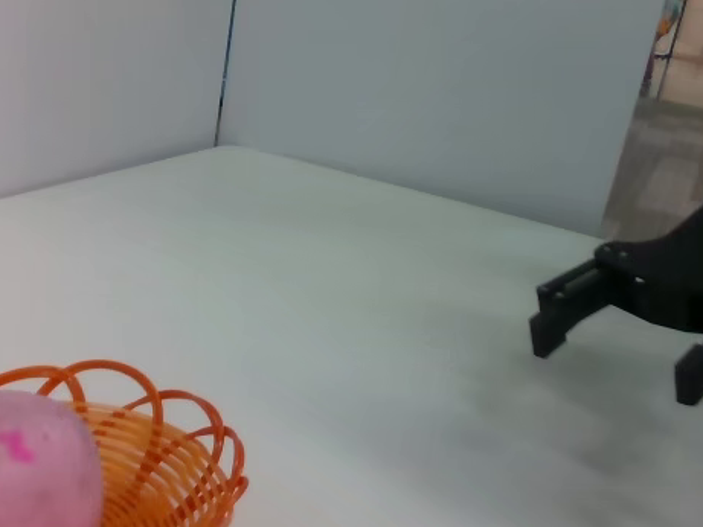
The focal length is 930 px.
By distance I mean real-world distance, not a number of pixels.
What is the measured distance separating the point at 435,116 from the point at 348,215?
153mm

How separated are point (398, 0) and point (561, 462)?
1.662ft

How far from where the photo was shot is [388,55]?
0.82 metres

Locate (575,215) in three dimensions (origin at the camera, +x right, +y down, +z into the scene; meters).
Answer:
(0.197, -0.042, 0.821)

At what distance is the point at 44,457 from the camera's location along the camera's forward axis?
0.26m

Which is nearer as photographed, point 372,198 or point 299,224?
point 299,224

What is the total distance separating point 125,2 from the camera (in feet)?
2.26

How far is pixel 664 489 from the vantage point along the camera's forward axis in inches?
16.08

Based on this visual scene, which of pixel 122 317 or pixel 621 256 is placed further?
pixel 122 317

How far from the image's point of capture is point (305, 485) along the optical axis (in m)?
0.36

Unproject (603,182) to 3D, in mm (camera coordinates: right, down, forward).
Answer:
(217, -71, 807)

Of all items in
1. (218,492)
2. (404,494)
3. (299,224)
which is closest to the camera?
(218,492)

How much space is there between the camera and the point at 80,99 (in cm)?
67.2

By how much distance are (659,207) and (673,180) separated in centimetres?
40.9

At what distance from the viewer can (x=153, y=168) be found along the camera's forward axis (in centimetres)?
76.4

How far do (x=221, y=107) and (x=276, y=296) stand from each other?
1.255 ft

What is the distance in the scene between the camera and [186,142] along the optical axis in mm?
832

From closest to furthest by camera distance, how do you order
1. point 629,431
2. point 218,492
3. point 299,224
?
point 218,492
point 629,431
point 299,224

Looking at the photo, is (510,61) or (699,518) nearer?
(699,518)

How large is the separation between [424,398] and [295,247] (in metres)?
0.21

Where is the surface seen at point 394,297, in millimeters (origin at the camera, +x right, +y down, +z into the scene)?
(27, 21, 577)

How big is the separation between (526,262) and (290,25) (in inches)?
12.59

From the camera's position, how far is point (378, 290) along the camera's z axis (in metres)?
0.58
